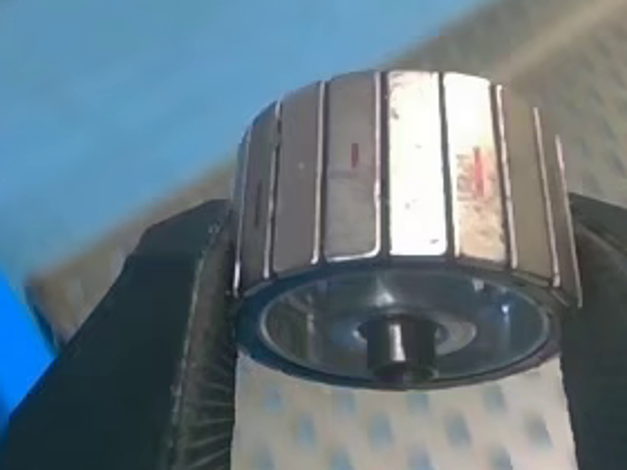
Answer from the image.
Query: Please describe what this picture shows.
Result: A cylindrical object ringed with shiny metallic segments, with a central shaft in its recessed end, is positioned between two dark gripper fingers above a patterned light surface, with a blue area in the background.
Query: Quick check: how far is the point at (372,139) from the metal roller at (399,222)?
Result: about 11mm
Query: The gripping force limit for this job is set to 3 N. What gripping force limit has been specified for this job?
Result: The specified gripping force limit is 3 N.
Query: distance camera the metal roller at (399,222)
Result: about 88mm
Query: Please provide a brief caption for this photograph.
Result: Segmented metallic cylinder between dark gripper fingers
